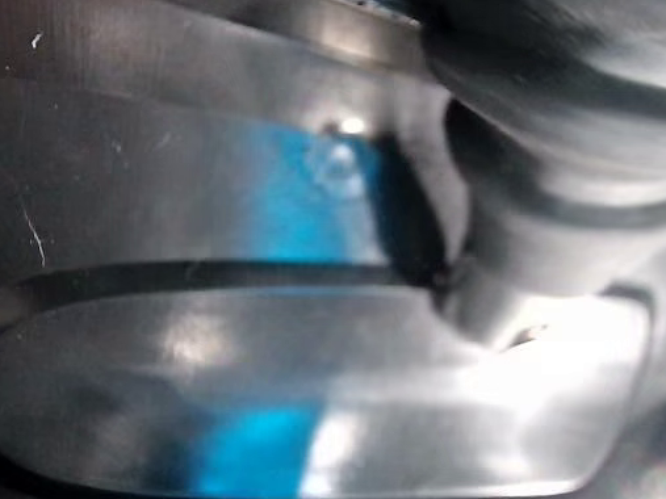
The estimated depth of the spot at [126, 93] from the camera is 0.08 m.
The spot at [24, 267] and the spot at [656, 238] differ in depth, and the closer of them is the spot at [656, 238].
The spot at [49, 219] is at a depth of 0.09 m.
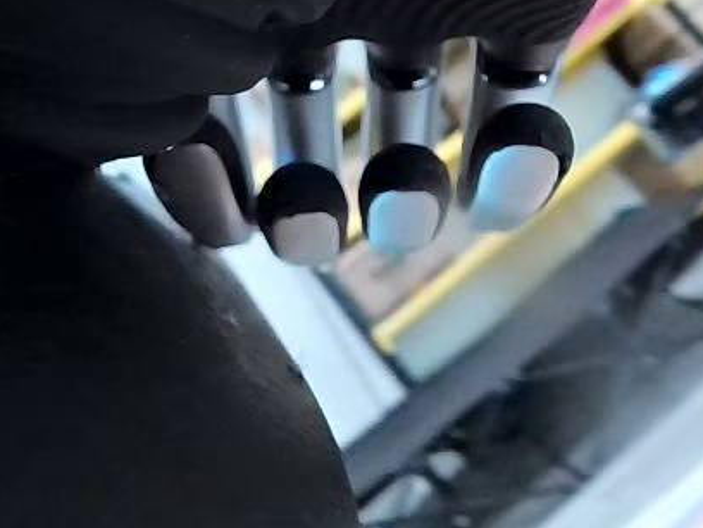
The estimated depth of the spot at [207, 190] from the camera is 0.11 m.
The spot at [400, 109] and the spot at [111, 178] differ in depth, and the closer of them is the spot at [111, 178].
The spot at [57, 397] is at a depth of 0.06 m.
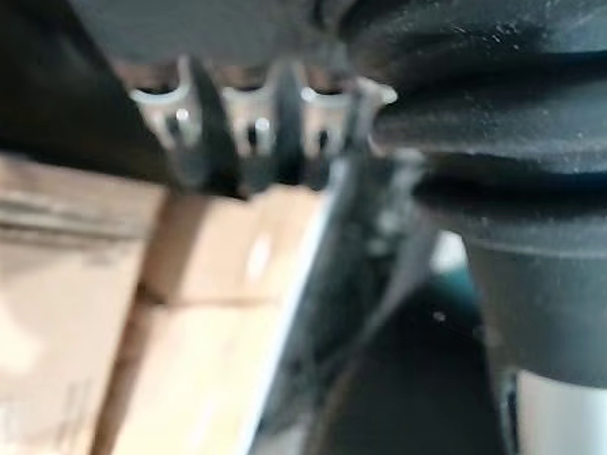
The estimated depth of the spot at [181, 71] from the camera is 0.11 m.
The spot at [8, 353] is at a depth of 0.18 m.
